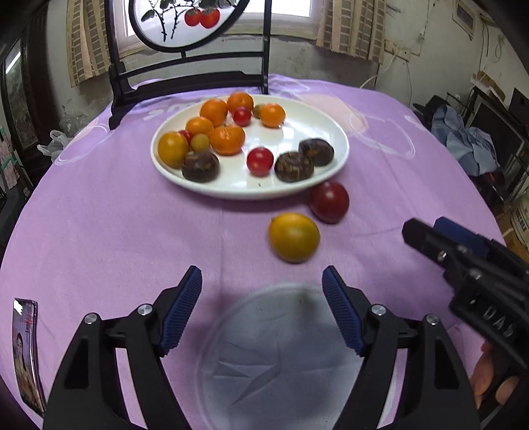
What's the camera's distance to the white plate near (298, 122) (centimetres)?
It's 30 centimetres away.
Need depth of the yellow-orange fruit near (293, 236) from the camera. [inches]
The camera is 6 inches from the yellow-orange fruit near (293, 236).
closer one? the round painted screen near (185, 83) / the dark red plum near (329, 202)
The dark red plum is in front.
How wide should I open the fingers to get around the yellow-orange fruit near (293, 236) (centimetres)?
Around 4 centimetres, I'd say.
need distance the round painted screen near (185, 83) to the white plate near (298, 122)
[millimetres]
Best guess: 269 millimetres.
